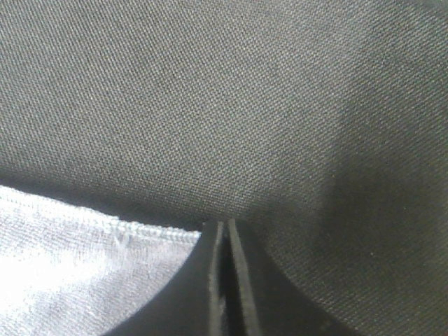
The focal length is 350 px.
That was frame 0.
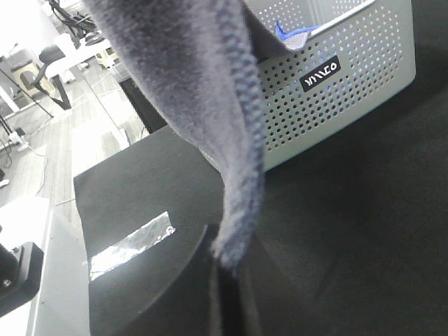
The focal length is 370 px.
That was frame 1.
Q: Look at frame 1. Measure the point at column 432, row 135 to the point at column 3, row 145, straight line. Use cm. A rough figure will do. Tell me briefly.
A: Just about 460 cm.
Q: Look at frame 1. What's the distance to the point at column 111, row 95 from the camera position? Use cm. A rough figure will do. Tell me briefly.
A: 395 cm.
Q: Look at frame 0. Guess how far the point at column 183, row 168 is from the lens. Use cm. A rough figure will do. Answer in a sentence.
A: It's about 15 cm away.
